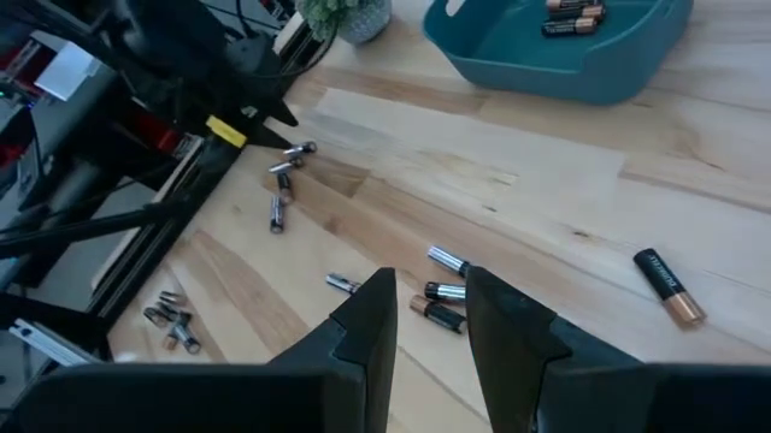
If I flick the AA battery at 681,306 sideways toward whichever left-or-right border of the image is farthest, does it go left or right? left
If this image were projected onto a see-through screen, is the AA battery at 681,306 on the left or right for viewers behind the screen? left
